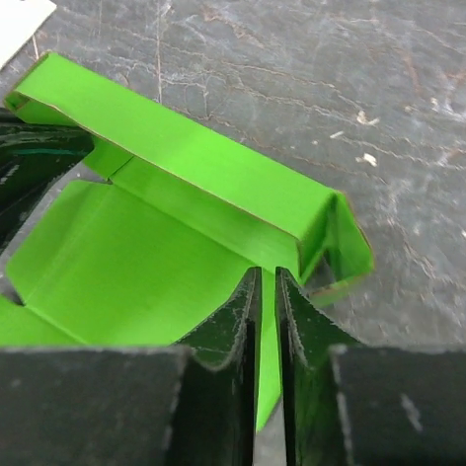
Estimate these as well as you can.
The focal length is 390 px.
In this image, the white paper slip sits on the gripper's left.
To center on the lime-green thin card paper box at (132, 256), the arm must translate left.
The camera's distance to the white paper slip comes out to 0.247 metres.
